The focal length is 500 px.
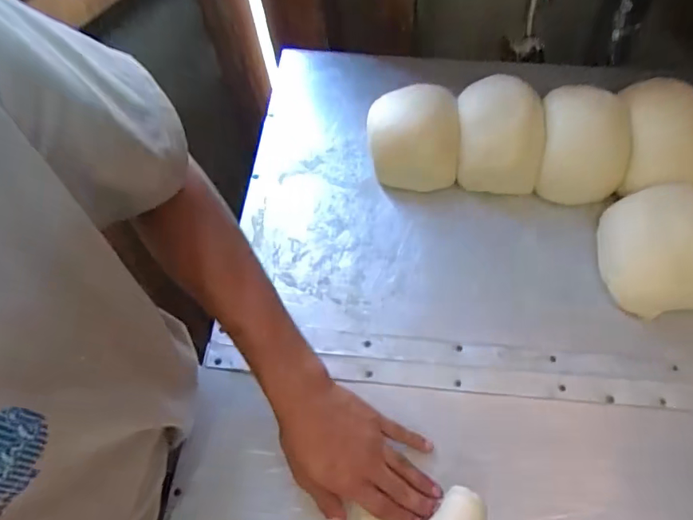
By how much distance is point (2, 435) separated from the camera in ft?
0.70

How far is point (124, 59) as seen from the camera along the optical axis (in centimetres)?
34.4

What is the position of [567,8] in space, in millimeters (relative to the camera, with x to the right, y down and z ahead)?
(371, -422, 818)

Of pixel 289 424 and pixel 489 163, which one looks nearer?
pixel 289 424

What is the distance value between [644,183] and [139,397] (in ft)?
1.75

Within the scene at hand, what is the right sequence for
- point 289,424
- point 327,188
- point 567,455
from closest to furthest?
point 289,424
point 567,455
point 327,188

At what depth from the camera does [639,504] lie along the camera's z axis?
16.71 inches

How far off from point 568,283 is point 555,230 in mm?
64

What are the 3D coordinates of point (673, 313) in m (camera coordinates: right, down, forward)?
(0.332, 0.055, 0.491)

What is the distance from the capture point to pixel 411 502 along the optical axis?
423 millimetres

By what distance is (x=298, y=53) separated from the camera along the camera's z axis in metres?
0.72

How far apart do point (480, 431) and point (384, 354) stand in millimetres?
116

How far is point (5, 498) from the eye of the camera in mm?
226

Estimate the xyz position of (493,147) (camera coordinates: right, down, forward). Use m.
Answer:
(0.165, -0.127, 0.552)

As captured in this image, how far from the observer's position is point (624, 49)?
0.68m

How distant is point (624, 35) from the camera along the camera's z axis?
0.66 m

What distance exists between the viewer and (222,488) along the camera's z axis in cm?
45.2

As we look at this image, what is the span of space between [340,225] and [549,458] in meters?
0.32

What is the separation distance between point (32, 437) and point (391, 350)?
332 mm

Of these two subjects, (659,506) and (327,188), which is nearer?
(659,506)

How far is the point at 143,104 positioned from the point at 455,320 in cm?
35.0

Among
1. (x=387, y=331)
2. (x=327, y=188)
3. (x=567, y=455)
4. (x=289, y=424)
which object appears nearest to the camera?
(x=289, y=424)

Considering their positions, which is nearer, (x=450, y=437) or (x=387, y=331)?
(x=450, y=437)
